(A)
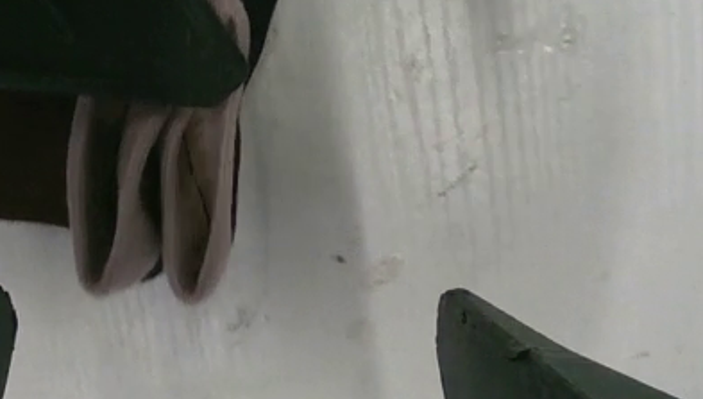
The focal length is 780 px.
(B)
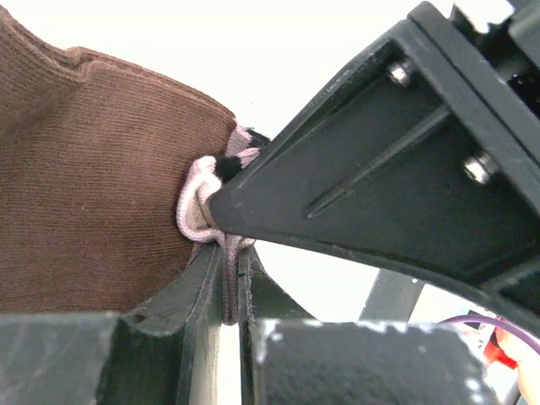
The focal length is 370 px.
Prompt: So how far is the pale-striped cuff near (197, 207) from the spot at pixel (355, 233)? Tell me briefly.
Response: Looks like 5.8 centimetres.

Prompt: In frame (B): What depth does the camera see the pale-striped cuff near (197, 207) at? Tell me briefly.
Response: Around 13.3 centimetres.

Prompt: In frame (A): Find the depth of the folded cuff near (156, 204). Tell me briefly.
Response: The folded cuff near (156, 204) sits about 16.3 centimetres away.

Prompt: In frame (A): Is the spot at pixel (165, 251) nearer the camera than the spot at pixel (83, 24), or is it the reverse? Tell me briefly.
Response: The nearer one is the spot at pixel (83, 24).

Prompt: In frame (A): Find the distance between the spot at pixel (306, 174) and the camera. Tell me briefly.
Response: It's about 19.0 centimetres away.

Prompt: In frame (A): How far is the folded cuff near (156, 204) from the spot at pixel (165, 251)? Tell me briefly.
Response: Estimated: 1.0 centimetres.

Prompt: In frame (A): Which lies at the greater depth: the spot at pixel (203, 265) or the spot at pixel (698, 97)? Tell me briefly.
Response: That would be the spot at pixel (698, 97).

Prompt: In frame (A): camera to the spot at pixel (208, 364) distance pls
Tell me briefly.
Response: It's roughly 19.9 centimetres from the lens.

